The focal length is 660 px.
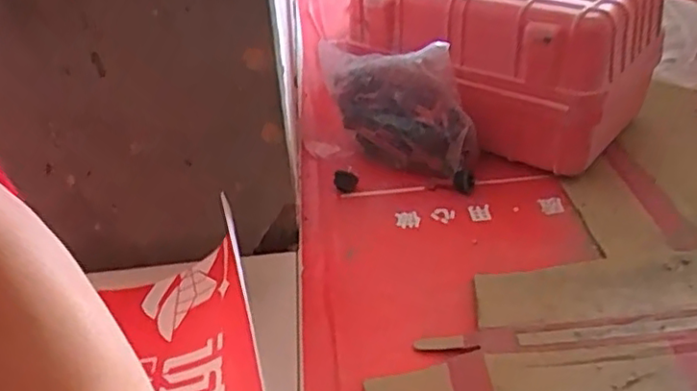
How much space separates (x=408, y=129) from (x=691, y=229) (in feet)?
1.040

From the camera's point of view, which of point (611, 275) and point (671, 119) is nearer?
point (611, 275)

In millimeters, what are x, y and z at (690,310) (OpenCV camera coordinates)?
(303, 102, 581)

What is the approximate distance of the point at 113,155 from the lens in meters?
0.628

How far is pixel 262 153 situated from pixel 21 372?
383 millimetres

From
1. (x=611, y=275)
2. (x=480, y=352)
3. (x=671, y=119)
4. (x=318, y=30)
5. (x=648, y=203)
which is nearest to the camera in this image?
(x=480, y=352)

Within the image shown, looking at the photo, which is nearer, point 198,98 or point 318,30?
point 198,98

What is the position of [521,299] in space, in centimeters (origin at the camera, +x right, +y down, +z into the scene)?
(16.3, 9.8, 61.8)

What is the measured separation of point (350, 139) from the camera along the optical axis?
0.843 metres

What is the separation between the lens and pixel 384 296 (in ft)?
2.156

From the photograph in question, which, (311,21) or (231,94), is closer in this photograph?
(231,94)

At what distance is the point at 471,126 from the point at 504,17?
0.126 metres

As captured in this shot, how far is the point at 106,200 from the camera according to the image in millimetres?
652

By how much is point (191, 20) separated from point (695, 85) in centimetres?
61.8

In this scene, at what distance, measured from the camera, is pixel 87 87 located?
0.593 m

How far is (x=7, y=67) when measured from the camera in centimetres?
56.9

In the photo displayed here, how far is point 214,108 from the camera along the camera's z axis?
2.011 ft

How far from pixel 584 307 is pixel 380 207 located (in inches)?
10.60

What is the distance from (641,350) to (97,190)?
1.713ft

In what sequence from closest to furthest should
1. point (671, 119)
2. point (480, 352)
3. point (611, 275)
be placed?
point (480, 352) → point (611, 275) → point (671, 119)

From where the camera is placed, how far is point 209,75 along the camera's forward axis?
59.8 cm

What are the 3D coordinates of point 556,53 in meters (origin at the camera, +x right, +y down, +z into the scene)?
(0.213, -0.146, 0.673)

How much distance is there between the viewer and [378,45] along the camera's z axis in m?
0.854
